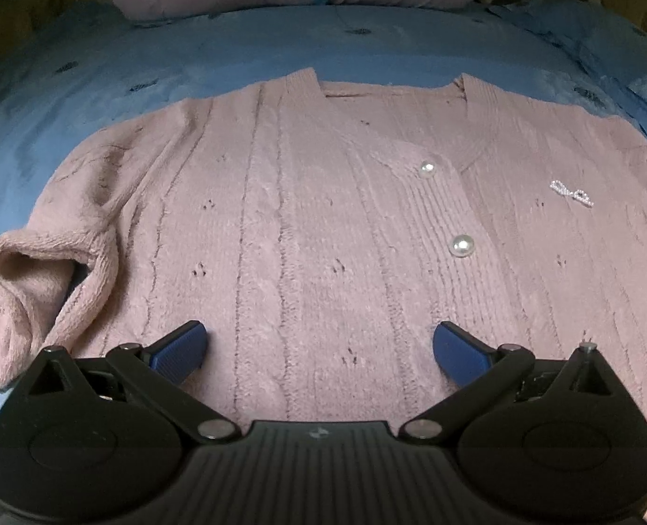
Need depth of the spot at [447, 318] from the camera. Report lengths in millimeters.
Around 154mm.
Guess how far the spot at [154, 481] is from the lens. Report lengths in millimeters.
Around 45mm.
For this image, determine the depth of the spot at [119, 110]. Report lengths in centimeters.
Around 31.4cm.
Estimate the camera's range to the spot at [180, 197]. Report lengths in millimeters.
Around 210mm.
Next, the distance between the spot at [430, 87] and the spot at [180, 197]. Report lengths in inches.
Around 10.6in.
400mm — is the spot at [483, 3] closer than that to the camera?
No.
